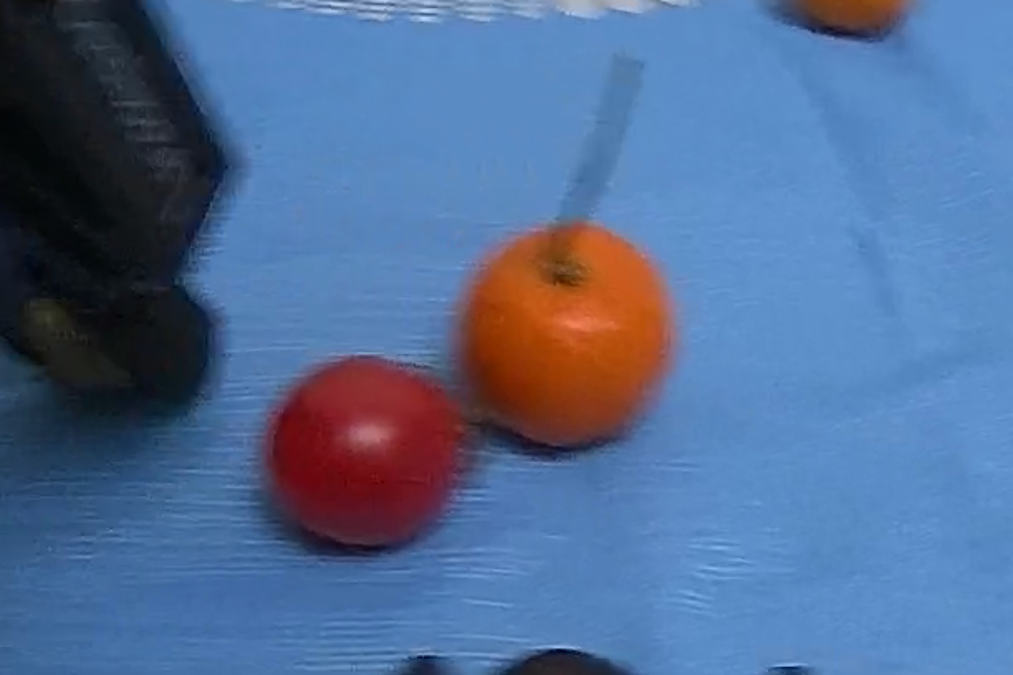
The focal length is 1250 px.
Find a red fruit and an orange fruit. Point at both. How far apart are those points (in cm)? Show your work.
Red fruit: at (369, 440), depth ≈ 18.7 cm
Orange fruit: at (561, 321), depth ≈ 20.4 cm
Offset in the image plane ≈ 3.4 cm
Depth offset = 20.4 - 18.7 = 1.7 cm
Distance = √(offset in the image plane² + depth offset²) = √(3.4² + 1.7²) = 3.8 cm
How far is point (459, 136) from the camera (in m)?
0.288
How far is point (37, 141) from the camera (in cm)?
12.8
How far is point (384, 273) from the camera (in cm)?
24.7
